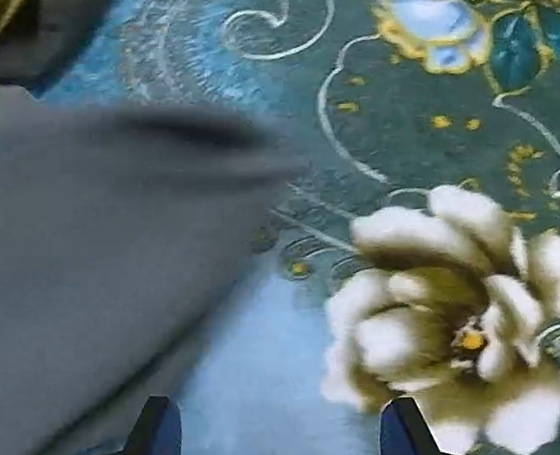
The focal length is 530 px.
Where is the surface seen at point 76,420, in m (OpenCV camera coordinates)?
(-0.117, 0.109, 0.271)

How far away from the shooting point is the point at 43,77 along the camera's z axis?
0.335 metres

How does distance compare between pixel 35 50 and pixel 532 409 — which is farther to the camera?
pixel 35 50

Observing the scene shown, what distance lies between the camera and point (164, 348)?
0.286 meters

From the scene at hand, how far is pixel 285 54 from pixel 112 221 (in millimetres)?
150

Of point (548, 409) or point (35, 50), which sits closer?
point (548, 409)

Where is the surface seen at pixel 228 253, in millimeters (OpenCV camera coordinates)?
(-28, 14, 290)

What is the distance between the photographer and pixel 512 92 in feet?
0.987

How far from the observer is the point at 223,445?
0.283 metres

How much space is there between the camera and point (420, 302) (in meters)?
0.285

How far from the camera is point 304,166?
308 mm

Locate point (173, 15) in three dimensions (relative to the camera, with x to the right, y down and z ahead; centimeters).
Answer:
(-7.3, -14.8, 33.9)

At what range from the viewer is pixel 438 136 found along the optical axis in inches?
11.89

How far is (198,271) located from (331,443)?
0.121 meters

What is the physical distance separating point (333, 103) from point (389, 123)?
0.036 metres

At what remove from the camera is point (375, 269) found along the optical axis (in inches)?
11.50

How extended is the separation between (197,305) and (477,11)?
0.851 feet

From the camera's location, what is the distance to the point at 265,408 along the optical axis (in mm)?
285

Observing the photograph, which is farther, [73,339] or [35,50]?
[35,50]

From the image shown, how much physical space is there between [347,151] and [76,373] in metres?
0.200

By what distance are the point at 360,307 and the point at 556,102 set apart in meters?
0.182
